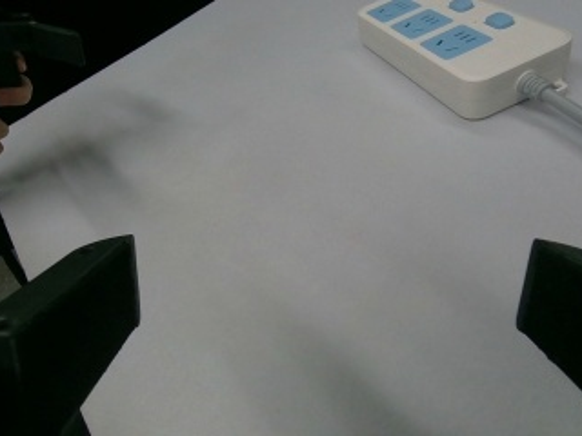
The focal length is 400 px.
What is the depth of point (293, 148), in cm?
28.6
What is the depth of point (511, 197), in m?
0.200
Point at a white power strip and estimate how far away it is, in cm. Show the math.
Pixel: (464, 46)
Edges: (384, 59), (568, 59)
Size in the image = 568 - 384 = 184 px
True size ~ 12.5 cm
Distance from the camera = focal length * true size / size in the image = 400 * 12.5 / 184 = 27.2 cm
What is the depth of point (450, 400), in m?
0.150
